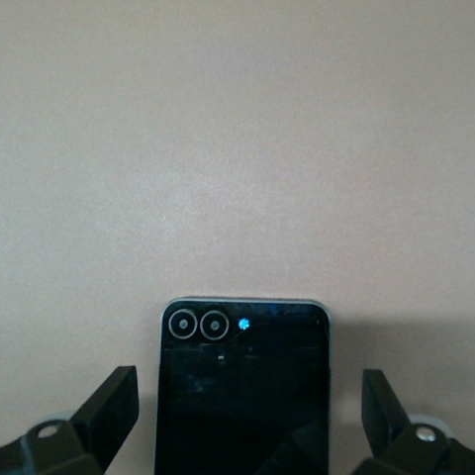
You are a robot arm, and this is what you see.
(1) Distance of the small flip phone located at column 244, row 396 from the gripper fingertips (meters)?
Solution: About 0.008 meters
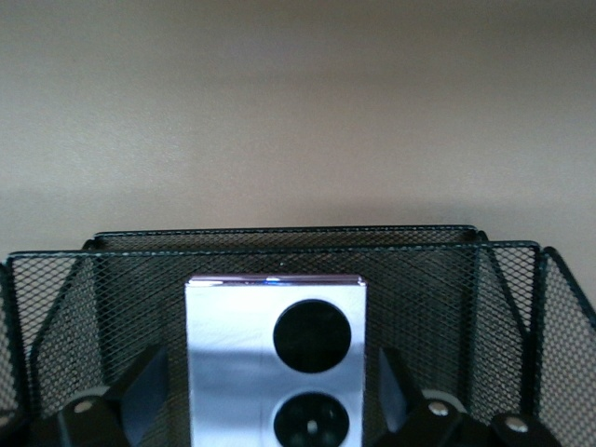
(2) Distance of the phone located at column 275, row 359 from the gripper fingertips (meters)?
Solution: About 0.016 meters
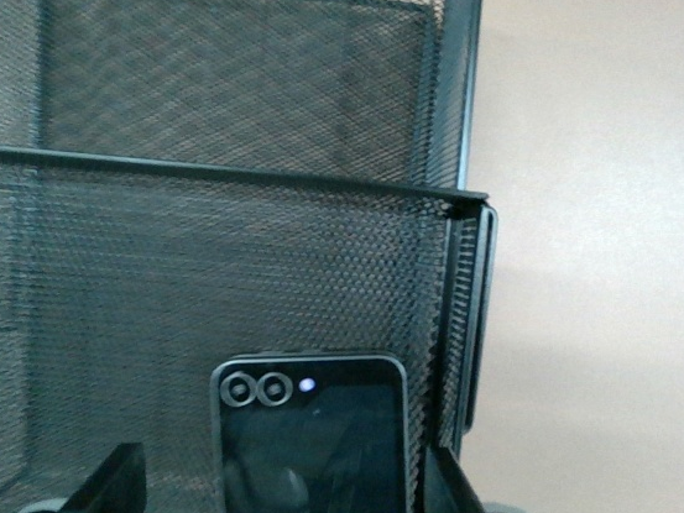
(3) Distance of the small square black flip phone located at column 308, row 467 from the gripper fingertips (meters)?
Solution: About 0.016 meters
